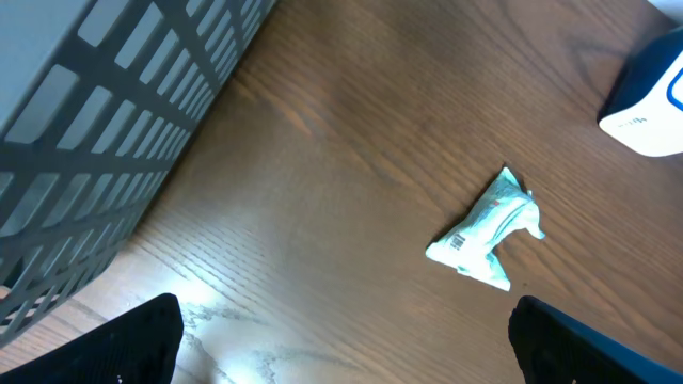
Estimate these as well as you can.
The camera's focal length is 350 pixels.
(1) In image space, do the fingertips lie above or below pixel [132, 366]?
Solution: Above
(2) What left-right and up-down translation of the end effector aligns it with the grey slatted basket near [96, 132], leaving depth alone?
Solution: Left by 10.2 centimetres / up by 3.2 centimetres
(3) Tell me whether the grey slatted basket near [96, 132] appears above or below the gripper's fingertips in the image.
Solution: Above
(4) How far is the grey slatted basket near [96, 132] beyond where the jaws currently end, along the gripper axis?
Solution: About 6.8 centimetres
